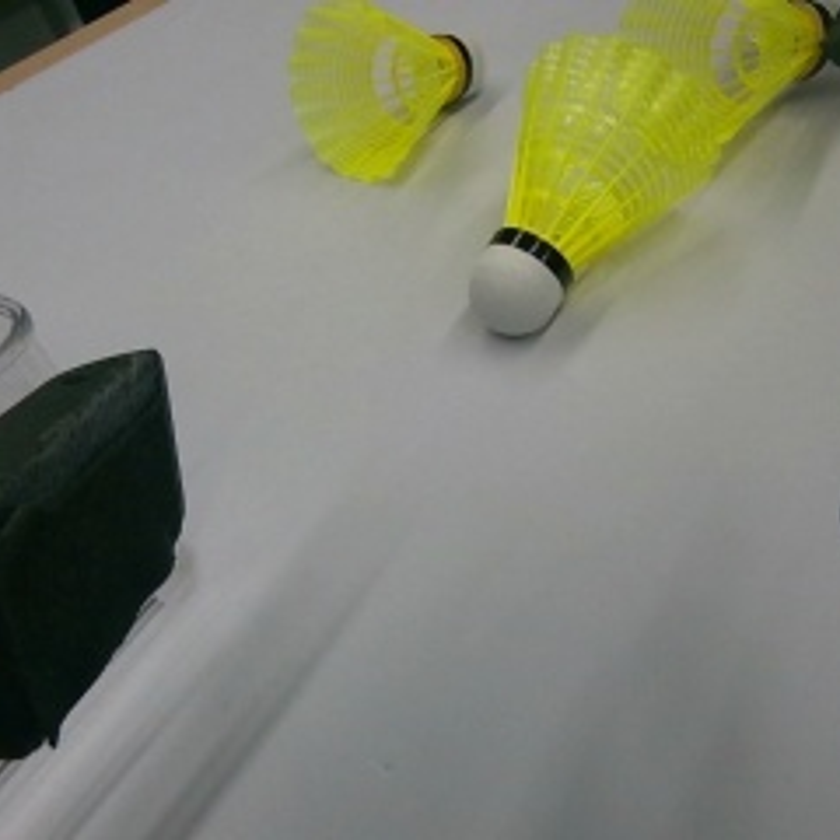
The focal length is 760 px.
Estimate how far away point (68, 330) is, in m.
0.262
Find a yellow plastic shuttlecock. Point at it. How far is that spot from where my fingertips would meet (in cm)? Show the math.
Where the fingertips would meet: at (526, 434), depth: about 11.2 cm
Yellow plastic shuttlecock: at (379, 75), depth: about 29.9 cm
Ahead = object depth - fingertip depth = 29.9 - 11.2 = 18.7 cm
Right of the fingertips: about -4.1 cm
Down from the fingertips: about -13.8 cm
Distance = sqrt(ahead^2 + right^2 + down^2) = sqrt(18.7^2 + (-4.1)^2 + (-13.8)^2) = 23.6 cm
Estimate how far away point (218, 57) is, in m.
0.412
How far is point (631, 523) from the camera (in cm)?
17.6
